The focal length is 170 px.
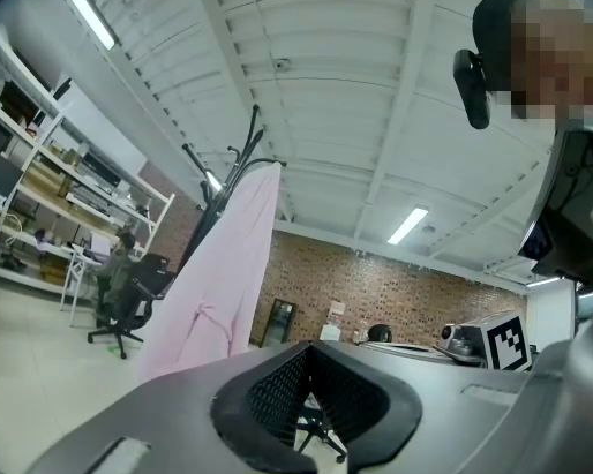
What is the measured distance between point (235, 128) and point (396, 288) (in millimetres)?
3799

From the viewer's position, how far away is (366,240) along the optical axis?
343.8cm

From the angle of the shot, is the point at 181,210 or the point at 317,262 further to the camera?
the point at 181,210

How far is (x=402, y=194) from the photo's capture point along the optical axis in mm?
2207

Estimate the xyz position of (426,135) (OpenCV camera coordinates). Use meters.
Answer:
(1.247, -1.020, 1.341)

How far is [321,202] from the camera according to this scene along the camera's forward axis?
10.284 ft

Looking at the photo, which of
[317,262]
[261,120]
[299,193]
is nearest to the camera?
[261,120]

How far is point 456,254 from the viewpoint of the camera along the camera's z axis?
2.81 meters

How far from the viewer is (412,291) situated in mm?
2946

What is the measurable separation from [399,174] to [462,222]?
1427 millimetres

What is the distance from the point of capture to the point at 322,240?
3616 mm

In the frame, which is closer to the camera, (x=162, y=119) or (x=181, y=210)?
(x=162, y=119)

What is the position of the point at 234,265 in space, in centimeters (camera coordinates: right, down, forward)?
(-13.1, 6.0, 35.6)

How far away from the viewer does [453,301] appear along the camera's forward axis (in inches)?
106.16

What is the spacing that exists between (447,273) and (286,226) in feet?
11.97

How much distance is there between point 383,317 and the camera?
9.375 ft

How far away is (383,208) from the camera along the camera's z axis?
2637mm

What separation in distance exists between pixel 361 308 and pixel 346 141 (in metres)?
2.78

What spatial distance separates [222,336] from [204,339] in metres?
0.04

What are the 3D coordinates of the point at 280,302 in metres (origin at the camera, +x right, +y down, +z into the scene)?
(-0.292, 1.208, 3.066)

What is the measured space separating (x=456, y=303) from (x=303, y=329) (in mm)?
3226

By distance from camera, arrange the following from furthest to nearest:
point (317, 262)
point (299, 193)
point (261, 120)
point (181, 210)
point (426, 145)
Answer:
point (181, 210)
point (317, 262)
point (299, 193)
point (261, 120)
point (426, 145)

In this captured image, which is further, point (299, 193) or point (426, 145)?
point (299, 193)
